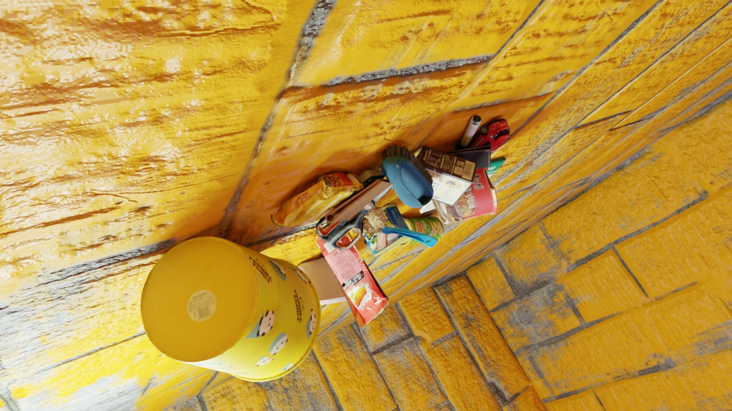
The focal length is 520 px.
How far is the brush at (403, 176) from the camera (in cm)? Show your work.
Edge pixels: (389, 146), (426, 204)
True size across the view ≈ 11.5 cm
Size in the image = √((426 - 389)² + (204 - 146)²) = 69 px
Depth = focal length · true size / size in the image = 520 · 11.5 / 69 = 86.7 cm
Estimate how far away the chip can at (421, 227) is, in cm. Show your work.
Edge pixels: (403, 218), (443, 233)
True size across the view ≈ 11.3 cm
Size in the image = √((443 - 403)² + (233 - 218)²) = 43 px
Depth = focal length · true size / size in the image = 520 · 11.3 / 43 = 136.7 cm
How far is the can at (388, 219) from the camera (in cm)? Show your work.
Edge pixels: (364, 242), (406, 223)
True size across the view ≈ 10.5 cm
Size in the image = √((406 - 364)² + (242 - 223)²) = 46 px
Depth = focal length · true size / size in the image = 520 · 10.5 / 46 = 118.7 cm
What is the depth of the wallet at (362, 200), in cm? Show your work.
Edge pixels: (327, 223), (389, 182)
True size across the view ≈ 12.7 cm
Size in the image = √((389 - 327)² + (223 - 182)²) = 74 px
Depth = focal length · true size / size in the image = 520 · 12.7 / 74 = 89.2 cm
